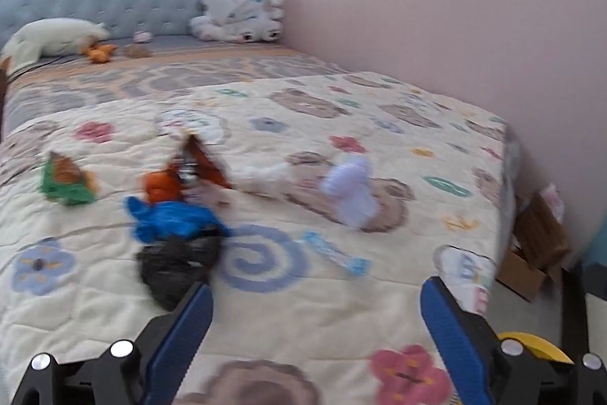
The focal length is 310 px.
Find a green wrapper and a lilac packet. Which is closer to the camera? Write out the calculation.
Green wrapper: at (63, 179), depth ~ 28.3 cm
Lilac packet: at (352, 187), depth ~ 39.8 cm
Comparison: 28.3 < 39.8
Answer: green wrapper
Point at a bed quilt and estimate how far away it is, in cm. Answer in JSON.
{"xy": [316, 330], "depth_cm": 26.6}
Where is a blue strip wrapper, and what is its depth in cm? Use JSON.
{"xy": [337, 253], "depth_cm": 35.6}
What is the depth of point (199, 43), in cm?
170.0
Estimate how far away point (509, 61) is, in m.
1.27
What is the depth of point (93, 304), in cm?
21.1
